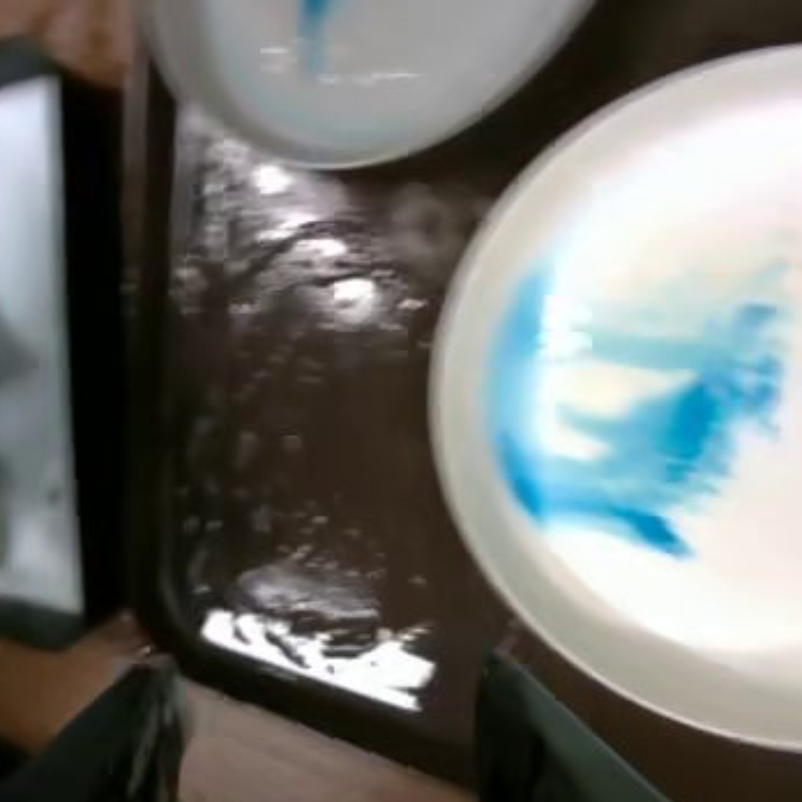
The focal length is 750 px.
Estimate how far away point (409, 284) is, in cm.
27.5
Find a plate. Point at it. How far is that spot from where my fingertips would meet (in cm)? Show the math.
Where the fingertips would meet: at (325, 686), depth: about 9.5 cm
Plate: at (752, 390), depth: about 22.1 cm
Forward = object depth - fingertip depth = 22.1 - 9.5 = 12.6 cm
Right of the fingertips: about 12.7 cm
Down from the fingertips: about -4.1 cm
Total distance = sqrt(forward^2 + right^2 + down^2) = sqrt(12.6^2 + 12.7^2 + (-4.1)^2) = 18.4 cm
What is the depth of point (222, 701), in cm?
34.5
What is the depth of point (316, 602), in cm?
31.0
